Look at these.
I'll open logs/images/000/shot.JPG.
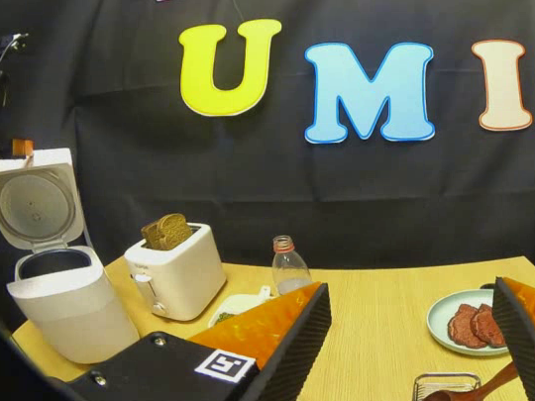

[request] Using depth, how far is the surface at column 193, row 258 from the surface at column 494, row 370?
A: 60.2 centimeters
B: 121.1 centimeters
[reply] A
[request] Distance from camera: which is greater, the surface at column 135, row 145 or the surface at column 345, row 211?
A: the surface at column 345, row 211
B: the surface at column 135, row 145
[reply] B
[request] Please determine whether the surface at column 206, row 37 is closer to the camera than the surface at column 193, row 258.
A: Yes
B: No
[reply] B
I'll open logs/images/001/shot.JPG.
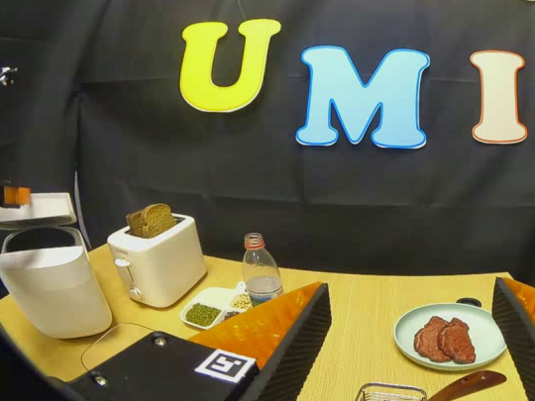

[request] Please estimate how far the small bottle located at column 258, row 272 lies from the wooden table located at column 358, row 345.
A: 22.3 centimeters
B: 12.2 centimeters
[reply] A
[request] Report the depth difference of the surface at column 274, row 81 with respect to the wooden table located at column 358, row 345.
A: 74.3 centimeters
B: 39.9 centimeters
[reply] B
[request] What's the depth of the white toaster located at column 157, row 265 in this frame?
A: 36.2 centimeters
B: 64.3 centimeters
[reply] B
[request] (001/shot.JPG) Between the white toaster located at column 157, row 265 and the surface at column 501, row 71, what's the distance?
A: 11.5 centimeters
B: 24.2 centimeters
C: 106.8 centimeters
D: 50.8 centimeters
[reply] C
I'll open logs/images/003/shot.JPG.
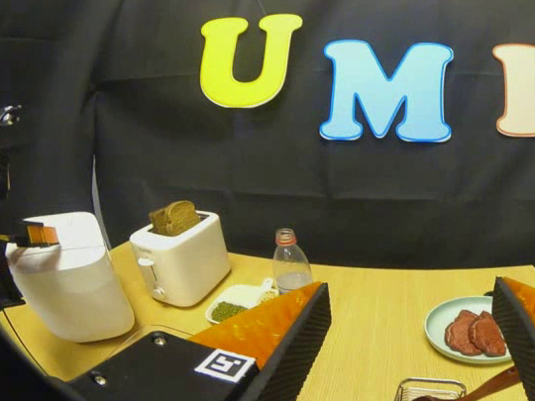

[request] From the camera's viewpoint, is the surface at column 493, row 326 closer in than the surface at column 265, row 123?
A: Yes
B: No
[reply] A
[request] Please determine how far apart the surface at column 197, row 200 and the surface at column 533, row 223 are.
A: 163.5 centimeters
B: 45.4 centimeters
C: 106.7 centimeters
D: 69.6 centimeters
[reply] C
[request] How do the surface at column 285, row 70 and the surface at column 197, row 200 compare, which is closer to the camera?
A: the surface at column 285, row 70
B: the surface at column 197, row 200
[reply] A
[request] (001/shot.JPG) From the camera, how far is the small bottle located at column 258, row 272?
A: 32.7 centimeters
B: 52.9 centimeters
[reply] B
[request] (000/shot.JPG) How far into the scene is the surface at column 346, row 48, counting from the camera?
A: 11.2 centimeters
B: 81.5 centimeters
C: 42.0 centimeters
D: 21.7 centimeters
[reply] B
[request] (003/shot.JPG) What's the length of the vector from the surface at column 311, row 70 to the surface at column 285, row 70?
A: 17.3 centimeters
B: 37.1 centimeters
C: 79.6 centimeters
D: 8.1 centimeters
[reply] D
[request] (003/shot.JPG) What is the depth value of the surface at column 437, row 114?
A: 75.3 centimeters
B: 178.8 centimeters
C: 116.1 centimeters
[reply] A
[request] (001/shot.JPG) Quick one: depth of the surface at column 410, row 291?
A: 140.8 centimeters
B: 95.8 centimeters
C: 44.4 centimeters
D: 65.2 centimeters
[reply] D
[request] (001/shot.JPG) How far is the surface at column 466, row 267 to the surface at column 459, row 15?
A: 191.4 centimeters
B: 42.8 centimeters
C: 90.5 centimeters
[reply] C
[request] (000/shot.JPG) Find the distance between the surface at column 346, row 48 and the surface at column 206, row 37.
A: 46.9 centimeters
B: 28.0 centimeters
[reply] A
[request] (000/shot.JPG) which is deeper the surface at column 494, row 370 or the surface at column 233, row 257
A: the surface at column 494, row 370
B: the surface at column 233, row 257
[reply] B
